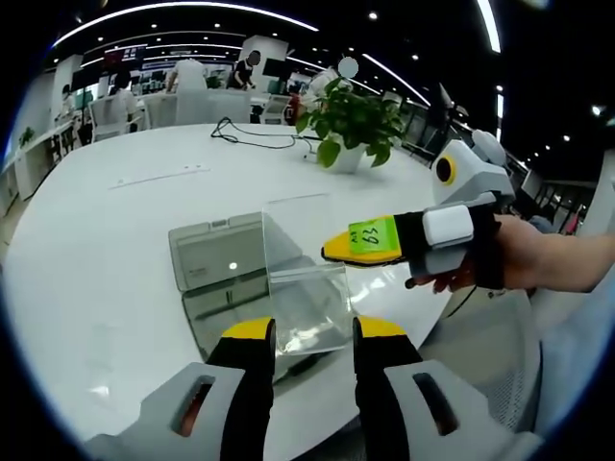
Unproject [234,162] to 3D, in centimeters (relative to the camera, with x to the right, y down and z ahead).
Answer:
(-22.2, -19.0, 52.7)

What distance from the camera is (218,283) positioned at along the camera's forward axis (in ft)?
0.64

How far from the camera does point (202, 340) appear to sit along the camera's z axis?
0.558 feet

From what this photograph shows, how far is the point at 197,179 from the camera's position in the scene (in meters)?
0.41

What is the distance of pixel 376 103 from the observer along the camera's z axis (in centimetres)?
52.0

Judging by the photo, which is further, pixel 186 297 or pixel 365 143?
pixel 365 143

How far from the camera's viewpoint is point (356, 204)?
0.51 meters

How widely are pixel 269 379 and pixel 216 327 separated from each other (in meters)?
0.16

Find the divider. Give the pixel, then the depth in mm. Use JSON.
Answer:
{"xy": [300, 264], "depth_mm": 130}

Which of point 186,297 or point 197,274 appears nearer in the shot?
point 186,297

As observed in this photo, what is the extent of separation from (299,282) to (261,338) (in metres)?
0.05

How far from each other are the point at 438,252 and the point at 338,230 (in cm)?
28.8

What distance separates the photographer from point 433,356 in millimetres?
203

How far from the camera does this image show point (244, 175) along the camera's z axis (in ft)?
1.58

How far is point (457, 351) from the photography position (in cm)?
18.0

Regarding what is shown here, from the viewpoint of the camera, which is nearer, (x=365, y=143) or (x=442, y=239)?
(x=442, y=239)

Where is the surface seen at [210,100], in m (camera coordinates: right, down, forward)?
(-0.561, -0.712, 0.847)

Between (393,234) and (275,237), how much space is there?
76mm
